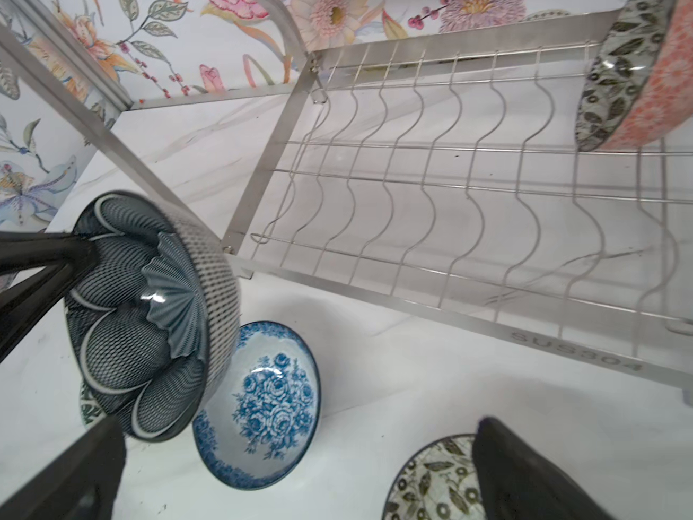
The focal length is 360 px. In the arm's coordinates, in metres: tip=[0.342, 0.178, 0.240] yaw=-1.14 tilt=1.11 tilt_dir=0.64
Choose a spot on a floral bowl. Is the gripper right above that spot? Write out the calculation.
Floral bowl: at (670, 39)
Going straight down, the gripper lands at: (397, 467)
Offset right in the picture ≈ 0.204 m
Offset up in the picture ≈ 0.191 m
Picture right, in the arm's axes = (cos(yaw), sin(yaw)) = (cos(-1.14), sin(-1.14)) = (0.418, -0.909)
Picture up, in the arm's axes = (-sin(yaw), cos(yaw)) = (0.909, 0.418)
Move = offset right * picture right + offset up * picture up = 0.204 * (0.418, -0.909) + 0.191 * (0.909, 0.418) = (0.259, -0.106) m
New position = tip + move = (0.342, 0.178) + (0.259, -0.106) = (0.601, 0.072) m
Distance to move = sqrt(0.259^2 + (-0.106)^2) = 0.280 m
Lined up (within 0.02 m)? 0.280 >= 0.02, so no
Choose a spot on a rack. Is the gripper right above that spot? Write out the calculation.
Rack: at (427, 202)
Going straight down, the gripper lands at: (397, 467)
Offset right in the picture ≈ 0.058 m
Offset up in the picture ≈ 0.219 m
Picture right, in the arm's axes = (cos(yaw), sin(yaw)) = (cos(-1.14), sin(-1.14)) = (0.418, -0.909)
Picture up, in the arm's axes = (-sin(yaw), cos(yaw)) = (0.909, 0.418)
Move = offset right * picture right + offset up * picture up = 0.058 * (0.418, -0.909) + 0.219 * (0.909, 0.418) = (0.223, 0.039) m
New position = tip + move = (0.342, 0.178) + (0.223, 0.039) = (0.565, 0.217) m
Distance to move = sqrt(0.223^2 + 0.039^2) = 0.226 m
Lined up (within 0.02 m)? 0.226 >= 0.02, so no
